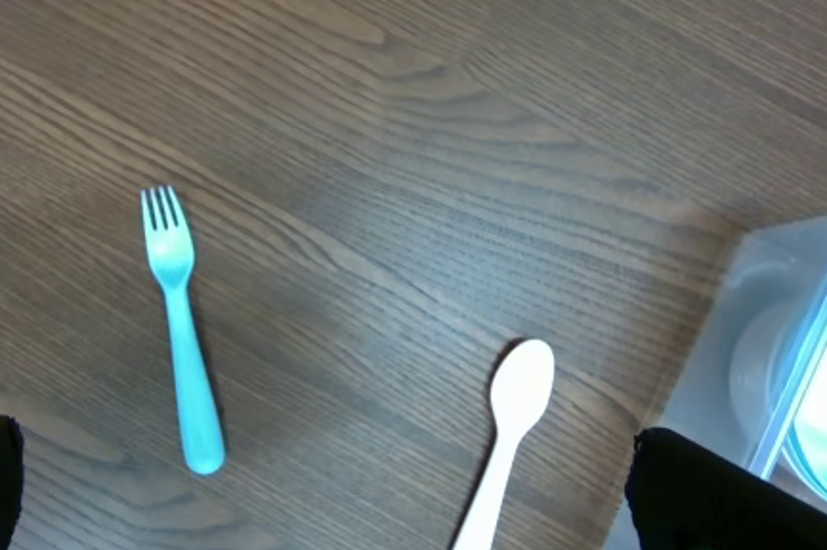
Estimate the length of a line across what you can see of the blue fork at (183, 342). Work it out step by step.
Physical size ≈ 15.8 cm
Endpoints: (160, 188), (204, 473)
Size in pixels = √((204 - 160)² + (473 - 188)²) = 288 px
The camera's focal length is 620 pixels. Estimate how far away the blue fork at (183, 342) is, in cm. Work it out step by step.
Distance from the camera = focal length × physical size / size in pixels = 620 × 15.8 / 288 = 34.0 cm
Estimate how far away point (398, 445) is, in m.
0.349
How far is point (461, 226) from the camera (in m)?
0.361
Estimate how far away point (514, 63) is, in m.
0.370
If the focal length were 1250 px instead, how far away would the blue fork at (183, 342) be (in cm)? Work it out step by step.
Distance from the camera = focal length × physical size / size in pixels = 1250 × 15.8 / 288 = 68.6 cm
